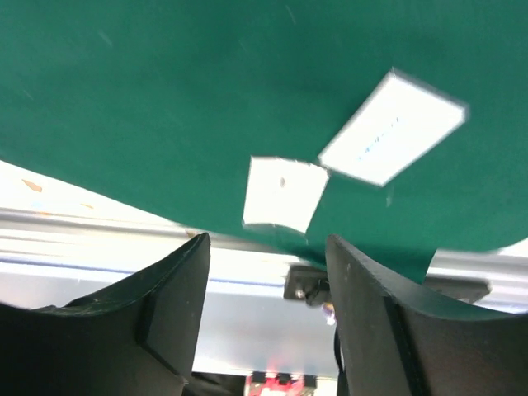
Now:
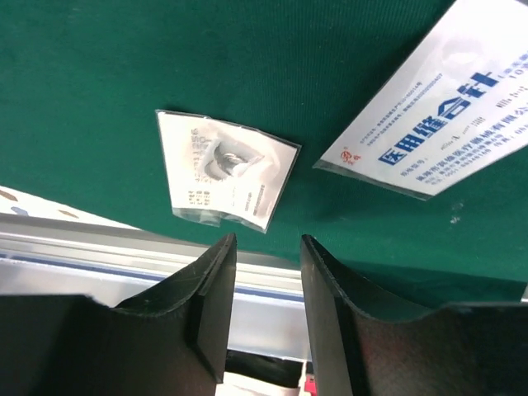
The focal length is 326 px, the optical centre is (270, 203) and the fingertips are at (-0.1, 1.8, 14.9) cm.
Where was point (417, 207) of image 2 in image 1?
[367, 193]
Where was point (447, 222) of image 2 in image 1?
[384, 204]
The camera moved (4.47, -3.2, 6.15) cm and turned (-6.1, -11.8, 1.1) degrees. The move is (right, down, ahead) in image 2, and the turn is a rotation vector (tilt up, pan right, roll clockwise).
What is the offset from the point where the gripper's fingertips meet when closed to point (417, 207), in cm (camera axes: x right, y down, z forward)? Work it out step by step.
In image 1: (367, 193)
Lens distortion: small
Corrected for the turn = (367, 193) rotated by (6.1, 11.8, -1.1) degrees = (447, 153)
Disparity in y = 153 - 207 = -54 px
Pixels from centre = 153 - 203 = -50 px
Depth = (focal length · move down - pixels from centre · move ahead) / disparity = (326 · (-3.2) - (-50) · 6.15) / (-54) = (-1043.2 - (-307.5)) / (-54) = -735.7 / (-54) = 13.6 cm
Right of the camera = (x - centre x) · depth / focal length = (417 - 270) · 13.6 / 326 = 6.1 cm
Down from the camera = (y - centre y) · depth / focal length = (207 - 203) · 13.6 / 326 = 0.2 cm
Offset = (right, down, depth) - fingertips = (6.1, 0.2, 13.6) - (-0.1, 1.8, 14.9) = (6.2, -1.6, -1.3) cm
Would the fingertips close on that exact spot? no
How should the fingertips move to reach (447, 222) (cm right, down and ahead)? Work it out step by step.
In image 1: (384, 204)
Lens distortion: small
Corrected for the turn = (384, 204) rotated by (6.1, 11.8, -1.1) degrees = (467, 164)
Disparity in y = 164 - 222 = -58 px
Pixels from centre = 164 - 203 = -39 px
Depth = (focal length · move down - pixels from centre · move ahead) / disparity = (326 · (-3.2) - (-39) · 6.15) / (-58) = (-1043.2 - (-239.85)) / (-58) = -803.35 / (-58) = 13.9 cm
Right of the camera = (x - centre x) · depth / focal length = (447 - 270) · 13.9 / 326 = 7.5 cm
Down from the camera = (y - centre y) · depth / focal length = (222 - 203) · 13.9 / 326 = 0.8 cm
Offset = (right, down, depth) - fingertips = (7.5, 0.8, 13.9) - (-0.1, 1.8, 14.9) = (7.6, -1.0, -1.0) cm
Would the fingertips close on that exact spot? no
